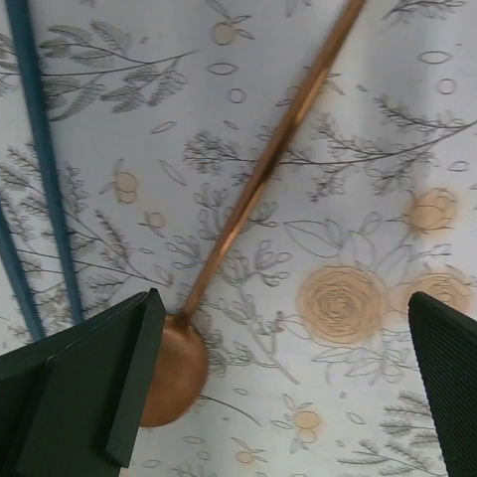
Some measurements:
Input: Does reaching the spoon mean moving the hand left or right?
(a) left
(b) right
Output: (a) left
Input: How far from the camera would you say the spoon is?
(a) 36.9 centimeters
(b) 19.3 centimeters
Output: (b) 19.3 centimeters
